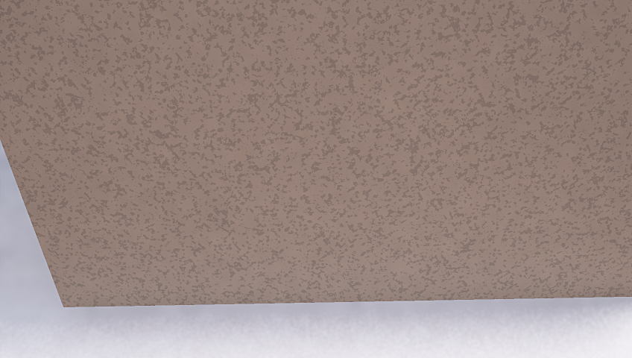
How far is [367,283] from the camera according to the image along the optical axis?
0.372 meters

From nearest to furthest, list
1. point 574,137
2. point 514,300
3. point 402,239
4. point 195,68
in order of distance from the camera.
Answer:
point 195,68 < point 574,137 < point 402,239 < point 514,300

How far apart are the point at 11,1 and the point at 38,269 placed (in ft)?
0.700

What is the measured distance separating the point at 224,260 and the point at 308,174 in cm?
8.3

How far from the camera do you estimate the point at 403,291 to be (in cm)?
37.7

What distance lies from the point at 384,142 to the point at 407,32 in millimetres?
62

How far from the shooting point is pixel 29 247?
0.437m

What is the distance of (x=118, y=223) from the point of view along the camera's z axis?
13.61 inches

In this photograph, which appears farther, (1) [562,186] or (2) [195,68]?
(1) [562,186]

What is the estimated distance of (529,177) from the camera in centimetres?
32.7

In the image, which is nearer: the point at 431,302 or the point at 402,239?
the point at 402,239

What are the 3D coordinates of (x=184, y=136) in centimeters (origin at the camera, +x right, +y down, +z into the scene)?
(-7.0, -2.3, 31.3)

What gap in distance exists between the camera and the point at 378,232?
34.9cm

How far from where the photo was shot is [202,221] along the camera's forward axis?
13.57 inches

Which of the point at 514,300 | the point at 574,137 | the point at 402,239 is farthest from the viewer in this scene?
the point at 514,300

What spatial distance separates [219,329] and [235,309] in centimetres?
1.8

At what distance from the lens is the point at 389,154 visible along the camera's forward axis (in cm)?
31.9

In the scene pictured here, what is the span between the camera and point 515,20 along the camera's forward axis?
0.277 meters

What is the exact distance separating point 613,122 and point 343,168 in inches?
5.68

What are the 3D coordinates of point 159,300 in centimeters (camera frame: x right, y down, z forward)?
(-10.2, 7.9, 38.1)

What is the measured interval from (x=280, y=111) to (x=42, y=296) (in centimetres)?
22.1

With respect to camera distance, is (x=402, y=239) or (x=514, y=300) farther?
(x=514, y=300)

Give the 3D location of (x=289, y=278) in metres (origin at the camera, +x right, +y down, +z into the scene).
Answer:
(-0.017, 0.063, 0.370)
